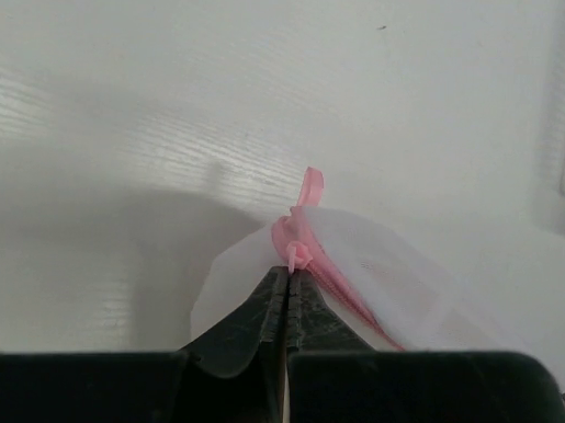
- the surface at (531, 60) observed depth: 427 mm
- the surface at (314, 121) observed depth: 296 mm
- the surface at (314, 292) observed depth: 116 mm
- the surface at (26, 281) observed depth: 217 mm
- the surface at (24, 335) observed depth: 219 mm
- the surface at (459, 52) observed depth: 366 mm
